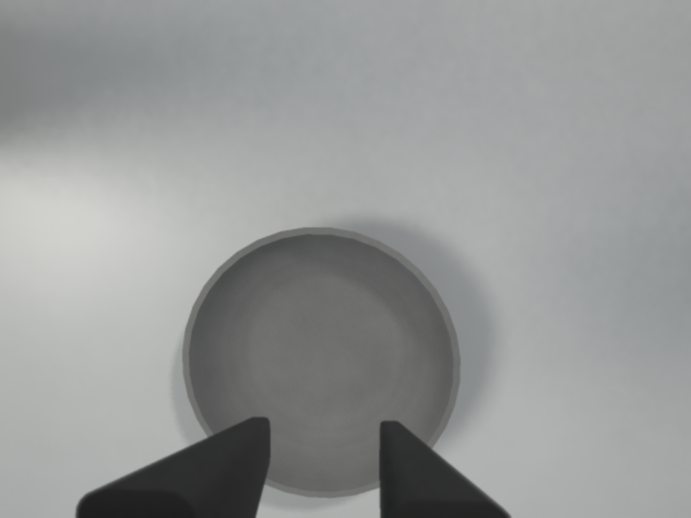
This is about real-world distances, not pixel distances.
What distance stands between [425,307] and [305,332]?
6.0 centimetres

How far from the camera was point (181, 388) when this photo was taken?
0.283 metres

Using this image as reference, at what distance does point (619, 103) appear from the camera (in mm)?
248

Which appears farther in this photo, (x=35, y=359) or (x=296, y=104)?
(x=35, y=359)

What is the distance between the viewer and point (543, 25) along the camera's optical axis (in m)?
0.246

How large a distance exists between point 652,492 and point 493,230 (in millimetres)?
147

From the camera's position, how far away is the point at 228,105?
0.262 meters

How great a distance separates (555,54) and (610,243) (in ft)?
0.288

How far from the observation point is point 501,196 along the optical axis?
0.844 ft

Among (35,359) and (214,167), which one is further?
(35,359)

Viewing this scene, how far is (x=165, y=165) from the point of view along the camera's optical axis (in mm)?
268

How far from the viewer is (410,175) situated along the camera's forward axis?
25.9 centimetres

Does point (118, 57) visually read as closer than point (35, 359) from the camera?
Yes

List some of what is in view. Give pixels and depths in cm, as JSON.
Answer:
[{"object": "bowl", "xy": [321, 355], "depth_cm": 27.0}]

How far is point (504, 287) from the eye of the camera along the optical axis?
0.861 ft

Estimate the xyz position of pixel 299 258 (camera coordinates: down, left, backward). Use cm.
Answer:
(0.0, 2.1, -25.6)

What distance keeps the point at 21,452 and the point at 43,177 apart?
0.144 meters

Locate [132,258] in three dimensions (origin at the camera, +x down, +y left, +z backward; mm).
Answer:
(0, 104, -276)
